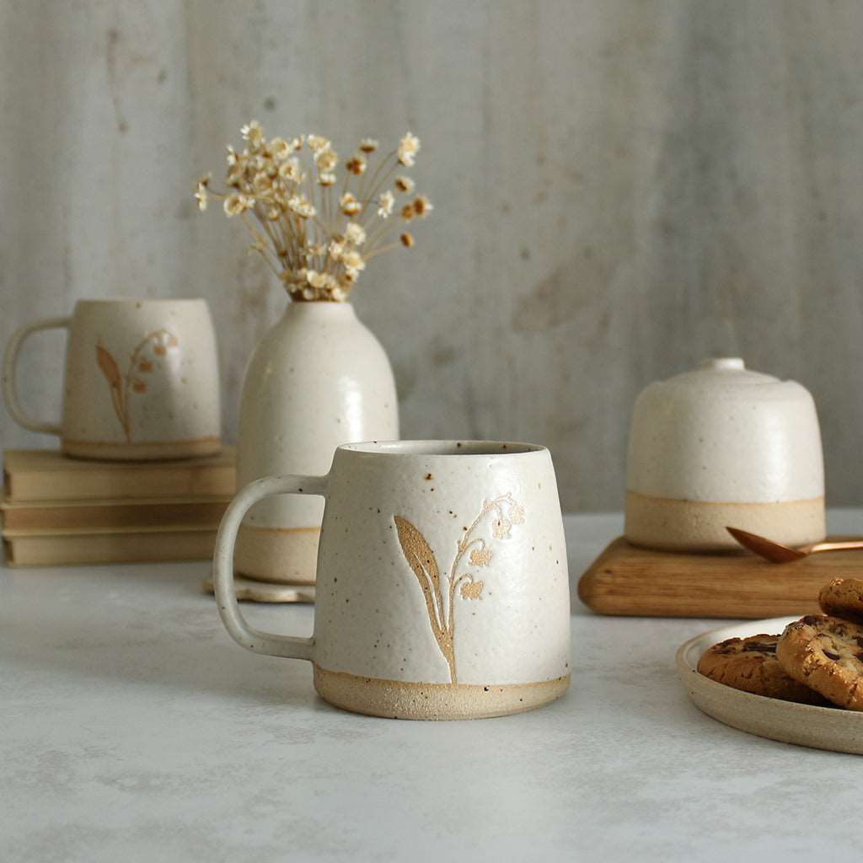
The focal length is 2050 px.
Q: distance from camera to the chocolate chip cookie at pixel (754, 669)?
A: 78.5cm.
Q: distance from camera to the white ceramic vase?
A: 100.0cm.
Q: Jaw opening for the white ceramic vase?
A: 7.9cm.
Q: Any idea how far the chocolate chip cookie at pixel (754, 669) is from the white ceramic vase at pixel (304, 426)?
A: 29.9cm.
